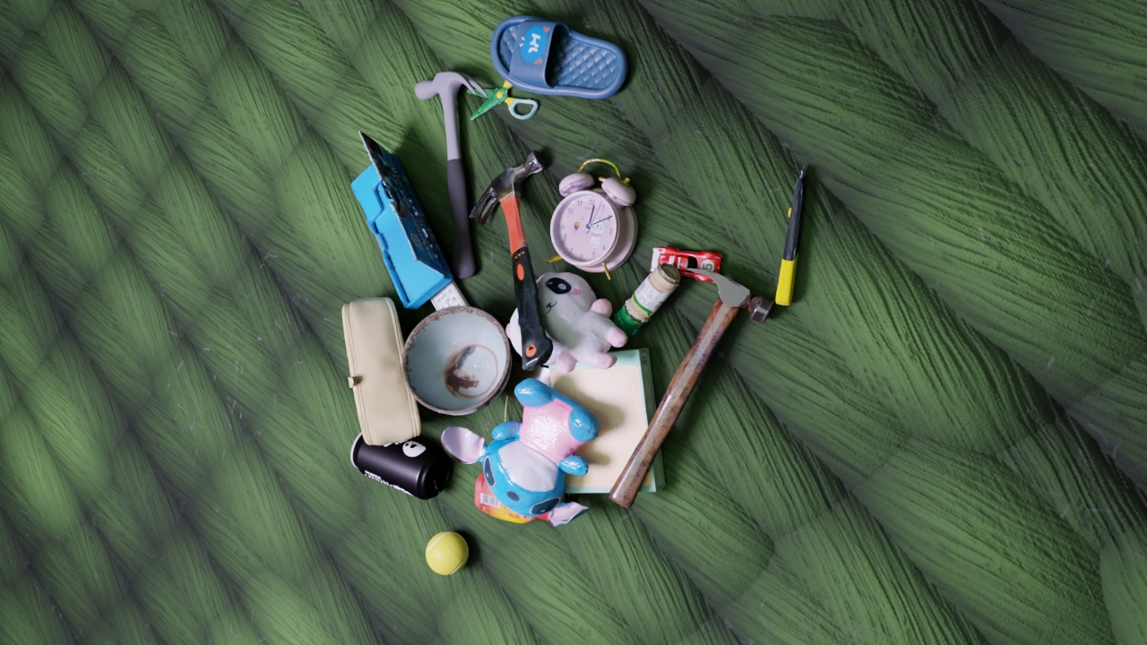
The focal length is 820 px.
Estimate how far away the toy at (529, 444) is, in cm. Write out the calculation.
Edges: (441, 435), (598, 435)
True span across the line of sight ≈ 21.4 cm
Span in the image = 598 − 441 = 157 px
Depth = focal length × true span ÷ span in the image = 820 × 21.4 ÷ 157 = 111.8 cm
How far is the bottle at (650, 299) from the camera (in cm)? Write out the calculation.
Edges: (675, 267), (621, 328)
True span across the line of sight ≈ 10.9 cm
Span in the image = √((675 − 621)² + (328 − 267)²) = 81 px
Depth = focal length × true span ÷ span in the image = 820 × 10.9 ÷ 81 = 110.3 cm
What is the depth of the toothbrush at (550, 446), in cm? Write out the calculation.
Edges: (553, 400), (553, 487)
True span across the line of sight ≈ 12.6 cm
Span in the image = 487 − 400 = 87 px
Depth = focal length × true span ÷ span in the image = 820 × 12.6 ÷ 87 = 118.8 cm
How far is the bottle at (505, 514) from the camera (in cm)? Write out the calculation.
Edges: (477, 477), (547, 520)
True span across the line of sight ≈ 12.1 cm
Span in the image = √((547 − 477)² + (520 − 477)²) = 82 px
Depth = focal length × true span ÷ span in the image = 820 × 12.1 ÷ 82 = 121.0 cm
